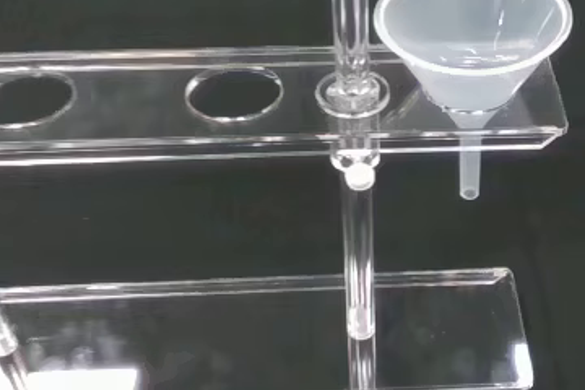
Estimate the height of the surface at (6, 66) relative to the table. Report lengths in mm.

It's 182 millimeters up.

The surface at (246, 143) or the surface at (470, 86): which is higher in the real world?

The surface at (470, 86) is higher.

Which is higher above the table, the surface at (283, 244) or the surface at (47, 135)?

It's the surface at (47, 135).

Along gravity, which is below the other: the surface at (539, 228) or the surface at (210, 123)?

The surface at (539, 228) is lower.

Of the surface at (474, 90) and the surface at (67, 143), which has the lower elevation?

It's the surface at (67, 143).

